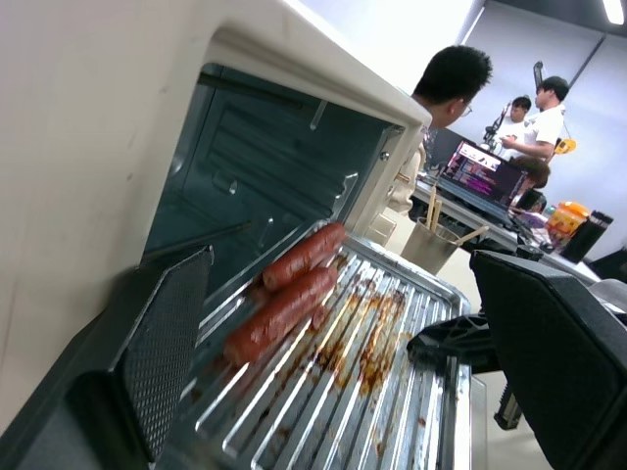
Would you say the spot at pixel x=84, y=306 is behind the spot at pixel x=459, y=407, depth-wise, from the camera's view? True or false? false
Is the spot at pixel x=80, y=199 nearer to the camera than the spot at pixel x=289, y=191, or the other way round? spot at pixel x=80, y=199
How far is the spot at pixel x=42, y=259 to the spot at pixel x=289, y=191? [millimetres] 315
